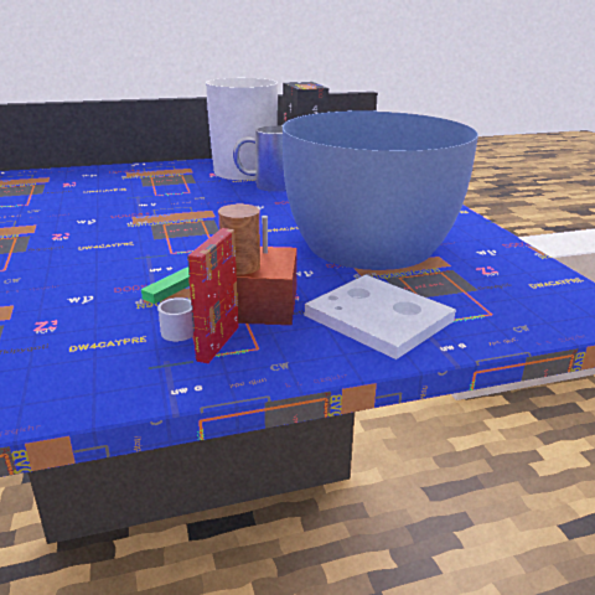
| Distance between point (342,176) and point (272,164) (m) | 0.340 meters |
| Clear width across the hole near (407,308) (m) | 0.028 meters |
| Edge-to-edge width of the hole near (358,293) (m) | 0.023 meters |
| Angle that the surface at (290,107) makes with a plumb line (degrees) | 0 degrees |
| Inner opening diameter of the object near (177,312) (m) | 0.028 meters |
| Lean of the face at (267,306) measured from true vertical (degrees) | 0 degrees |
